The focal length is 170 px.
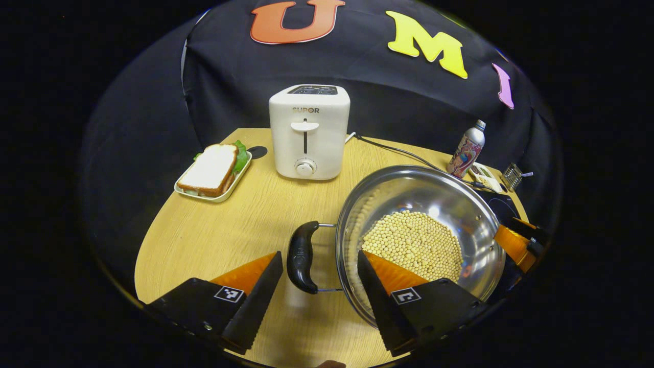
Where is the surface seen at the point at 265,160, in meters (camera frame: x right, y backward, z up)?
(-0.125, -0.323, 0.065)

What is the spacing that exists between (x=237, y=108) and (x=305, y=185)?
43.8cm

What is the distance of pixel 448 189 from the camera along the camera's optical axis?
208mm

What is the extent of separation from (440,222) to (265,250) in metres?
0.273

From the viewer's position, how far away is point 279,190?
26.3 centimetres

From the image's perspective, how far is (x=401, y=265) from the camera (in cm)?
17.3

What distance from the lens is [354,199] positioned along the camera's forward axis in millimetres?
170

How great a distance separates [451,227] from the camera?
0.210 metres

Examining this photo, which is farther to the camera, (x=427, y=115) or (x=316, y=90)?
(x=427, y=115)

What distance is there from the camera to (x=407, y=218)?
9.09 inches

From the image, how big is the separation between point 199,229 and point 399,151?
1.588 feet

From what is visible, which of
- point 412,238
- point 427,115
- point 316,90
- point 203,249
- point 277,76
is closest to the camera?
point 203,249

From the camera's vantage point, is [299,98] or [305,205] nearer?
[299,98]

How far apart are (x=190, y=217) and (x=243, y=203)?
10.0 centimetres

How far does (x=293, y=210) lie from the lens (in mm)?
235

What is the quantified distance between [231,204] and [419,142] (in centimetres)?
64.0

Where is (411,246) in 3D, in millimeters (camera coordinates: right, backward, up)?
(121, -195, -94)

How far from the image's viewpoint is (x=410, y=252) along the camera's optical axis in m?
0.187

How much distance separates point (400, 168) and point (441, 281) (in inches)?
7.09

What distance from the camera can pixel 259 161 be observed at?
1.041 feet

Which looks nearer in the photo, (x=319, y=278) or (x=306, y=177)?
(x=319, y=278)

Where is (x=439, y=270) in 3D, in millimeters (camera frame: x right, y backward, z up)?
(160, -159, -132)

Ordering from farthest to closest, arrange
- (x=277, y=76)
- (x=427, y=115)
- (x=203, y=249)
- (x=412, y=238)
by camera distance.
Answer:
(x=427, y=115) > (x=277, y=76) > (x=412, y=238) > (x=203, y=249)
